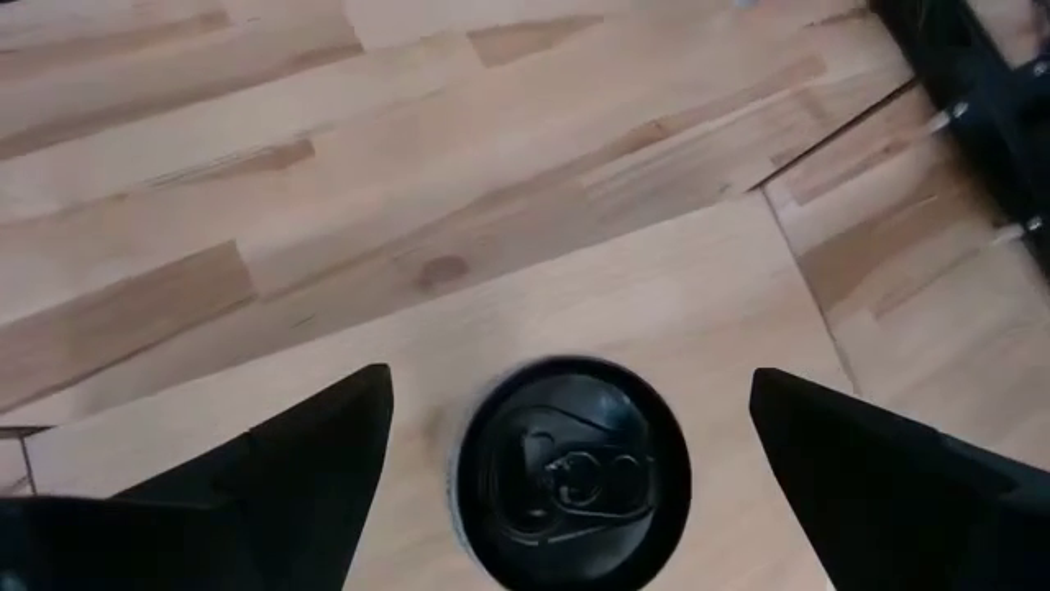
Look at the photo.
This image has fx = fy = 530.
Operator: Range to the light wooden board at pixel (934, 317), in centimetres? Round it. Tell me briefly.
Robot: I'd say 40 centimetres.
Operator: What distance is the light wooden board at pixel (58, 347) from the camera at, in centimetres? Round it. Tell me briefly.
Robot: It's 28 centimetres away.
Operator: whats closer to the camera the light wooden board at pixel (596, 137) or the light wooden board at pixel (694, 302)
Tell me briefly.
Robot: It's the light wooden board at pixel (694, 302).
